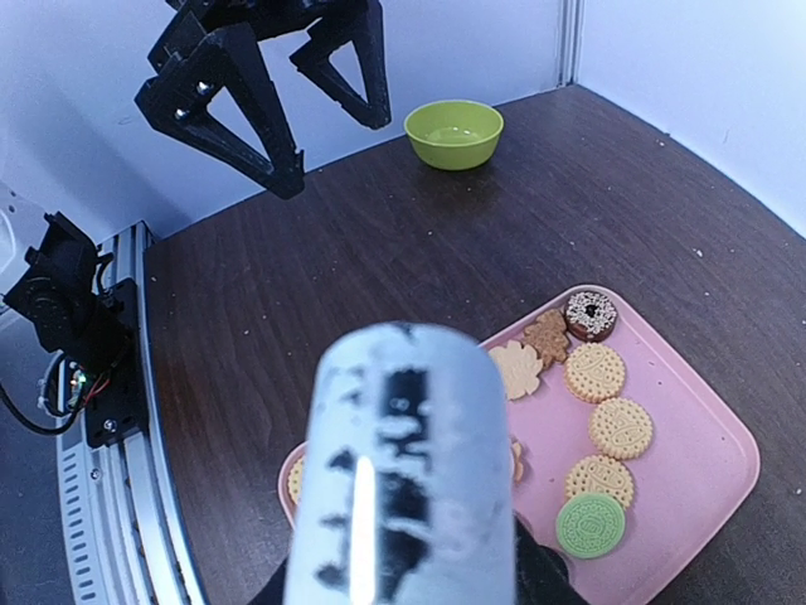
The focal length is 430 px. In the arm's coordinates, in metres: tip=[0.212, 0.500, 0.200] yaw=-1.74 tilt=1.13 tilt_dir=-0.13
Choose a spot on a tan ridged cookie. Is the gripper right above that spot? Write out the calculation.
Tan ridged cookie: pixel (595, 366)
Going straight down, the gripper lands at: (416, 528)
Error right in the picture ≈ 0.119 m
Error up in the picture ≈ 0.136 m
Picture right, in the arm's axes = (cos(yaw), sin(yaw)) = (cos(-1.74), sin(-1.74)) = (-0.168, -0.986)
Picture up, in the arm's axes = (-sin(yaw), cos(yaw)) = (0.986, -0.168)
Move = error right * picture right + error up * picture up = 0.119 * (-0.168, -0.986) + 0.136 * (0.986, -0.168) = (0.114, -0.140) m
New position = tip + move = (0.212, 0.500) + (0.114, -0.140) = (0.326, 0.360) m
Length of the move = sqrt(0.114^2 + (-0.140)^2) = 0.181 m
Lined up (within 0.02 m)? 0.181 >= 0.02, so no
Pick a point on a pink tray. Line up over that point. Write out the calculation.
Pink tray: pixel (695, 473)
Going straight down, the gripper lands at: (416, 528)
Error right in the picture ≈ 0.183 m
Error up in the picture ≈ 0.043 m
Picture right, in the arm's axes = (cos(yaw), sin(yaw)) = (cos(-1.74), sin(-1.74)) = (-0.168, -0.986)
Picture up, in the arm's axes = (-sin(yaw), cos(yaw)) = (0.986, -0.168)
Move = error right * picture right + error up * picture up = 0.183 * (-0.168, -0.986) + 0.043 * (0.986, -0.168) = (0.012, -0.188) m
New position = tip + move = (0.212, 0.500) + (0.012, -0.188) = (0.224, 0.312) m
Length of the move = sqrt(0.012^2 + (-0.188)^2) = 0.188 m
Already lined up (within 0.02 m)? 0.188 >= 0.02, so no
